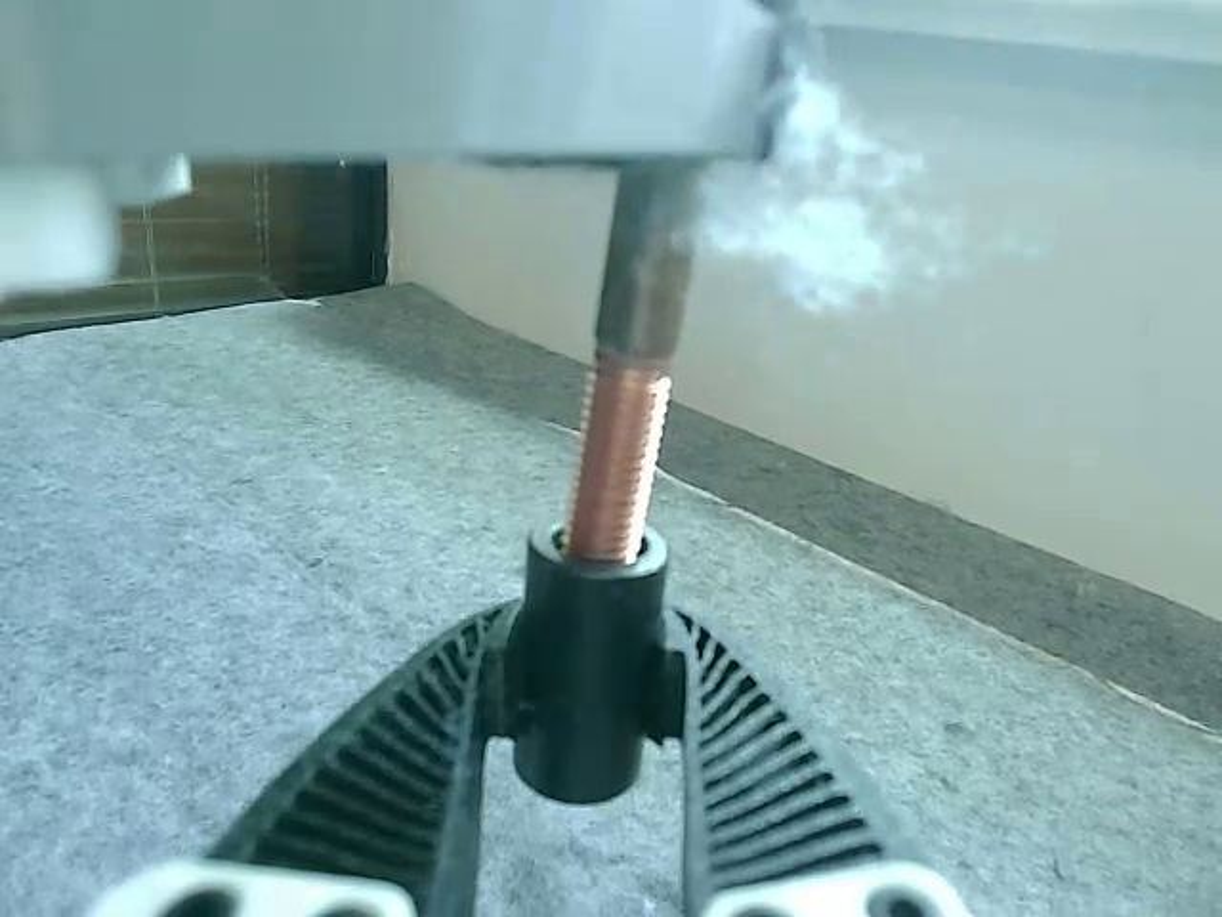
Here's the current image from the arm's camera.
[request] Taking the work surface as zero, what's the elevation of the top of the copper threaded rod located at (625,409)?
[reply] About 0.18 metres
